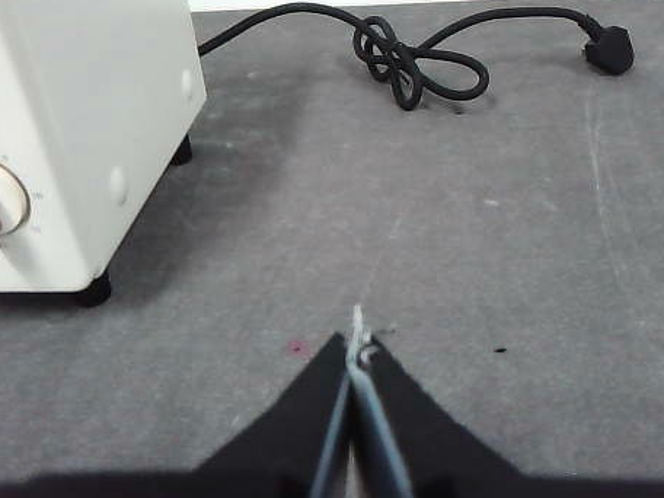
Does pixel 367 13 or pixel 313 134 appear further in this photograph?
pixel 367 13

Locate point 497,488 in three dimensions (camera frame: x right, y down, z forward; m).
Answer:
(0.014, 0.021, 0.057)

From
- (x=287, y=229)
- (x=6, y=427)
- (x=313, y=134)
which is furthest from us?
(x=313, y=134)

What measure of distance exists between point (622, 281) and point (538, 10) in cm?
30.4

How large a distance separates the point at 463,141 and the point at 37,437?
310 mm

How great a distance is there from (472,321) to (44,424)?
188 millimetres

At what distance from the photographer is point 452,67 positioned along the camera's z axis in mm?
542

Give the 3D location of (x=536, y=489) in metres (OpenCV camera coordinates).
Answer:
(0.018, 0.021, 0.057)

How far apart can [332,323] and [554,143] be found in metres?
0.221

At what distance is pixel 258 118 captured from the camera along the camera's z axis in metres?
0.496

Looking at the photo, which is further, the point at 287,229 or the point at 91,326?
the point at 287,229

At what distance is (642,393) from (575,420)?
3.2cm

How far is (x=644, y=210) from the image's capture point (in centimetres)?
36.4

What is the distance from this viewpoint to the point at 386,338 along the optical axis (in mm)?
300

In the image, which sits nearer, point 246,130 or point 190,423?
point 190,423

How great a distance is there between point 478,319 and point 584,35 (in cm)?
39.5

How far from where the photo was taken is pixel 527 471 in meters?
0.240

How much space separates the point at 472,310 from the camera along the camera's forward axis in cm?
31.0

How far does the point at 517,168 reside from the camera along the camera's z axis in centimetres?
41.1

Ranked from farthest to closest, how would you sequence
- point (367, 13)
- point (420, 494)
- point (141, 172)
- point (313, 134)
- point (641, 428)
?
point (367, 13) > point (313, 134) > point (141, 172) > point (641, 428) > point (420, 494)

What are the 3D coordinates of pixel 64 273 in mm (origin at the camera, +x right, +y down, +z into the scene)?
(-116, 10, 291)

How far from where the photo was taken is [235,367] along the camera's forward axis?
0.961 feet

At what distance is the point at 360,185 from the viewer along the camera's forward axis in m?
0.409
